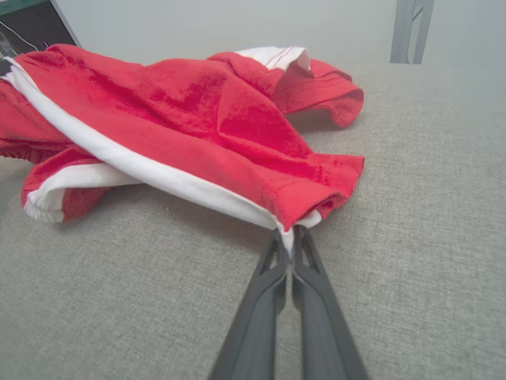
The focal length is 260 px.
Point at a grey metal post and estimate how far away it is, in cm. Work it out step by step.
Pixel: (405, 31)
Endpoints: (394, 28), (427, 33)
Apparent span = √((427 − 394)² + (33 − 28)²) = 33 px
Actual span ≈ 7.0 cm
Distance = focal length × actual span / apparent span = 260 × 7.0 / 33 = 55.2 cm
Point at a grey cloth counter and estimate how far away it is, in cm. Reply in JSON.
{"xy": [449, 238], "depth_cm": 13.2}
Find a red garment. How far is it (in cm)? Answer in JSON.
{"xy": [202, 116], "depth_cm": 16.9}
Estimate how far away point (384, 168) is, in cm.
17.2
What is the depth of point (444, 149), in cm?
17.8
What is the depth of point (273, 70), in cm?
16.3
